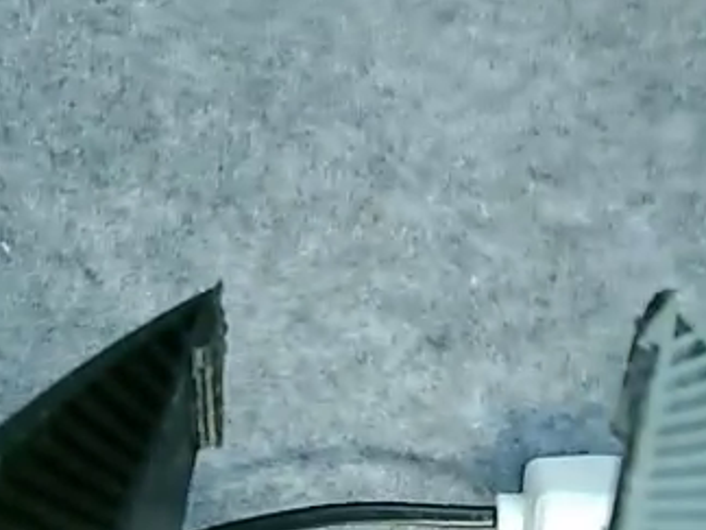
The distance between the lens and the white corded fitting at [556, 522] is 24cm.
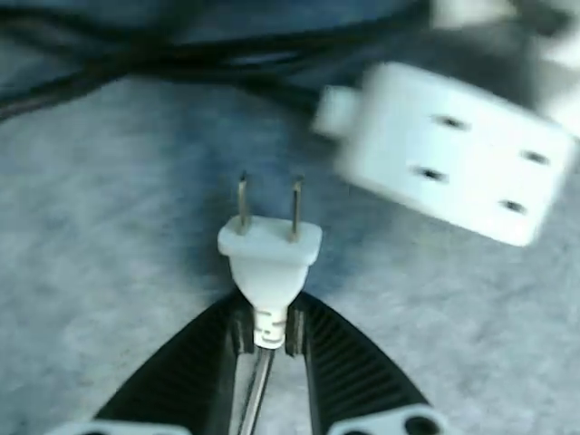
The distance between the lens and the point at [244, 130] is 12cm.
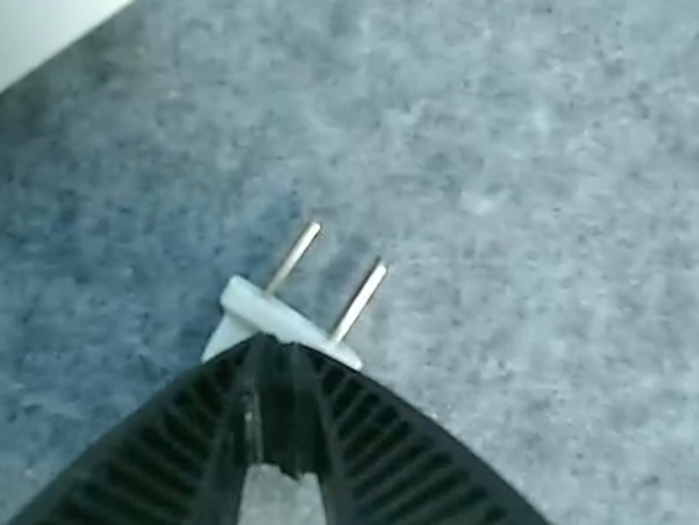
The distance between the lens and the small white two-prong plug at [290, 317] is 13cm.
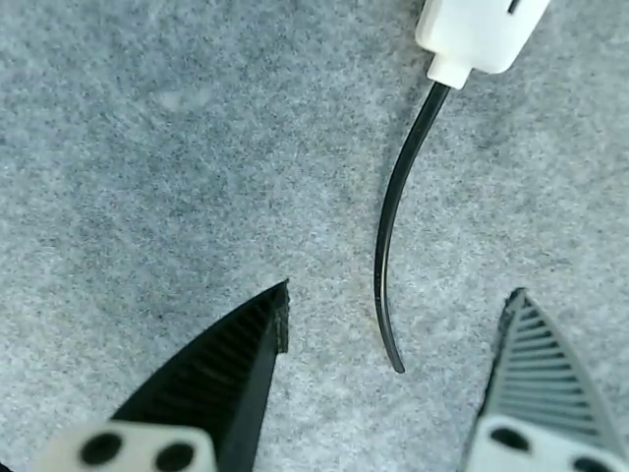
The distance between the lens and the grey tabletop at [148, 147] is 19cm.
